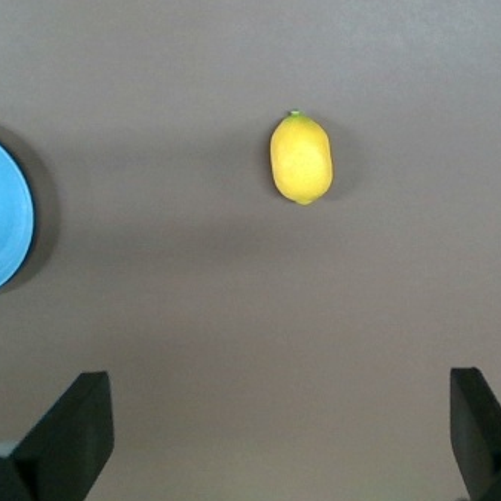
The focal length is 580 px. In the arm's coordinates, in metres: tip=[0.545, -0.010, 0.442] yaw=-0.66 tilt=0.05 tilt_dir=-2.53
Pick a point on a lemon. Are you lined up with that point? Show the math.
Lemon: at (302, 164)
Where the gripper would land: (310, 163)
Offset right in the picture ≈ -0.008 m
Offset up in the picture ≈ 0.000 m
Picture right, in the arm's axes = (cos(yaw), sin(yaw)) = (cos(-0.66), sin(-0.66)) = (0.790, -0.613)
Picture up, in the arm's axes = (-sin(yaw), cos(yaw)) = (0.613, 0.790)
Move = offset right * picture right + offset up * picture up = -0.008 * (0.790, -0.613) + 0.000 * (0.613, 0.790) = (-0.006, 0.005) m
Target = tip + move = (0.545, -0.010) + (-0.006, 0.005) = (0.539, -0.005) m
Length of the move = sqrt((-0.006)^2 + 0.005^2) = 0.008 m
Lined up (within 0.02 m)? 0.008 < 0.02, so yes
